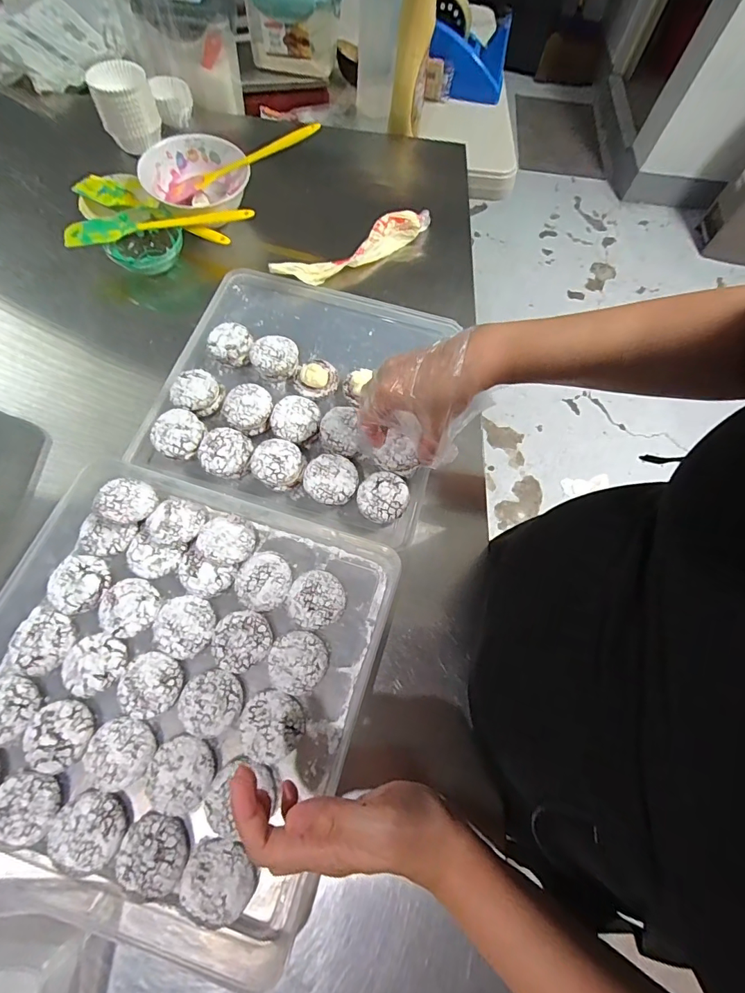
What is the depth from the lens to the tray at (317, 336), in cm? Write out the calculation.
Edges: (154, 397), (427, 486)
True span across the view ≈ 30.9 cm
Apparent span = √((427 − 154)² + (486 − 397)²) = 287 px
Focal length ≈ 430 px
Distance = focal length × true span ÷ apparent span = 430 × 30.9 ÷ 287 = 46.3 cm
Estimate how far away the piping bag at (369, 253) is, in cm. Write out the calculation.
Edges: (280, 275), (429, 212)
True span across the view ≈ 20.4 cm
Apparent span = √((429 − 280)² + (275 − 212)²) = 162 px
Distance = focal length × true span ÷ apparent span = 430 × 20.4 ÷ 162 = 54.1 cm
